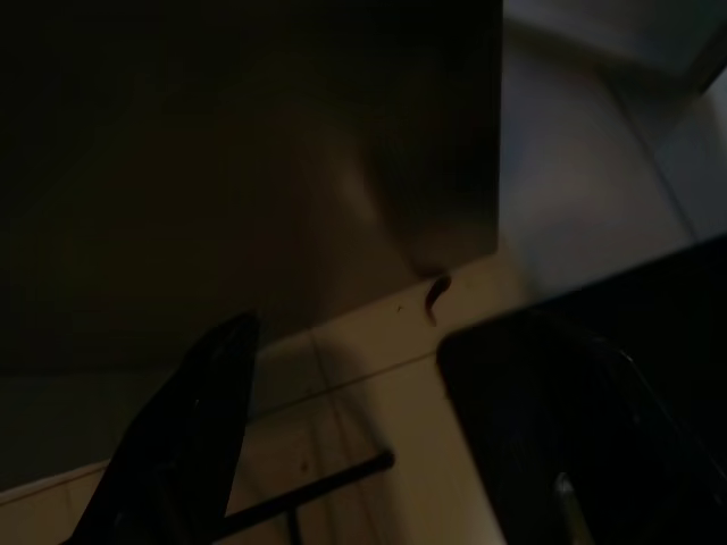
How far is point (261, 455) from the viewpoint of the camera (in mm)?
663

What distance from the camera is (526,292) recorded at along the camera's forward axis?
23.54 inches

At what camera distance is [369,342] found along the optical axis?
2.114ft

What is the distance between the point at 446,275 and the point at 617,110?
12.25 inches

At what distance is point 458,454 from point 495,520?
0.285 feet

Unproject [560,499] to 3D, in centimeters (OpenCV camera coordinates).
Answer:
(23.3, 26.8, 53.3)

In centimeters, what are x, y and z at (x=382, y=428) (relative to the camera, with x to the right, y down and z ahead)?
(2.5, 21.2, 61.8)

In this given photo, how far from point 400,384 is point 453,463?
0.121 meters

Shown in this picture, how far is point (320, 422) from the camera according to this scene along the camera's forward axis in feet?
2.117

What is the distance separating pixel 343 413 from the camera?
63.8 cm

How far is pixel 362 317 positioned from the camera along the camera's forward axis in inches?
25.65

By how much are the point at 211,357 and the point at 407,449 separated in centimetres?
57.0

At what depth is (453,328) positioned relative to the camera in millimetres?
616

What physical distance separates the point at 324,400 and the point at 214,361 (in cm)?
59.1

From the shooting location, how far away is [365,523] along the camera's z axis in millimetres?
601

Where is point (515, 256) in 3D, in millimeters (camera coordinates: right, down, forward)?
(203, -23, 608)

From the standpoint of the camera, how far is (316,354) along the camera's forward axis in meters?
0.663
